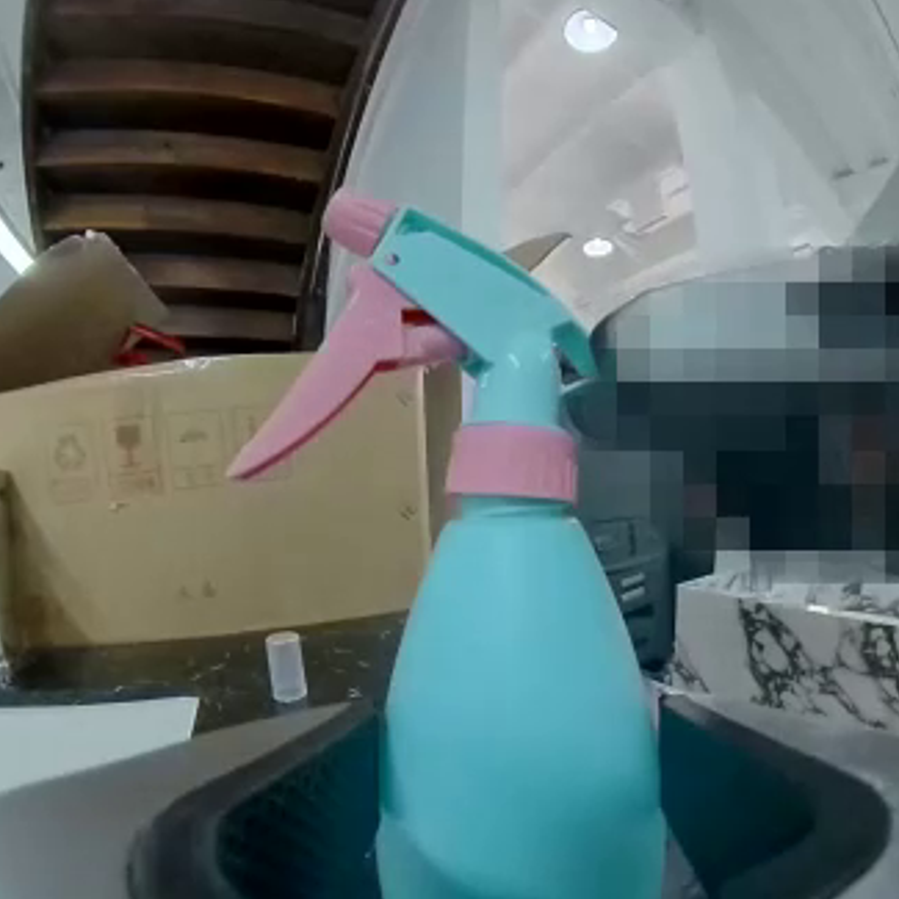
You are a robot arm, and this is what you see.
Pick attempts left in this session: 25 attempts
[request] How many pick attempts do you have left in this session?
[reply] I have 25 attempts left in this session.
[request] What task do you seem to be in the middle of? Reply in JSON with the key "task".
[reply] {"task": "handling or reaching for a spray bottle"}
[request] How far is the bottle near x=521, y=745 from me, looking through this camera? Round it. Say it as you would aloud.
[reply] seven centimetres
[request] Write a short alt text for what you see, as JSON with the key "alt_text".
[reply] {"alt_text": "A turquoise and pink spray bottle in front of a cardboard box, with dark wooden stairs behind"}
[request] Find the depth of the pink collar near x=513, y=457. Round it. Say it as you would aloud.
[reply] eight centimetres
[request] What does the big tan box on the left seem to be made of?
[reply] It seems to be made of cardboard.
